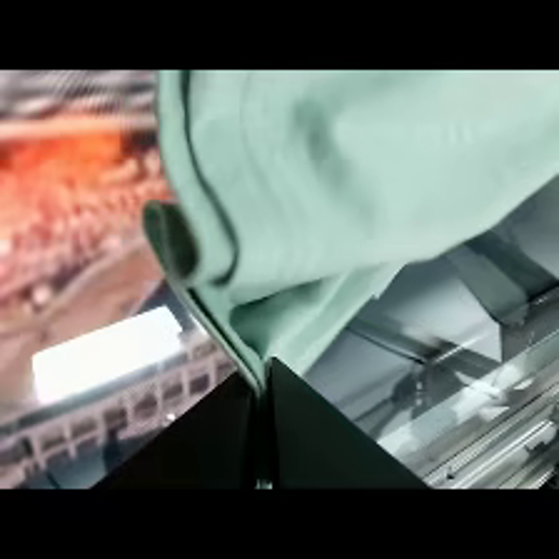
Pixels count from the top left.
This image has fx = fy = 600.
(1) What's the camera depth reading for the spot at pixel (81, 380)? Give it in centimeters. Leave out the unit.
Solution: 26.5
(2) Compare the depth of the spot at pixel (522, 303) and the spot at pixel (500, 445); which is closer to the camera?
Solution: spot at pixel (522, 303)
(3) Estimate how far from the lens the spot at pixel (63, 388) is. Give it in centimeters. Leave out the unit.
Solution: 26.2
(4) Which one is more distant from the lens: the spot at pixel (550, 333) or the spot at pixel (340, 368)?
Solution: spot at pixel (550, 333)
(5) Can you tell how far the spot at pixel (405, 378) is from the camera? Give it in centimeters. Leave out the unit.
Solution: 39.4
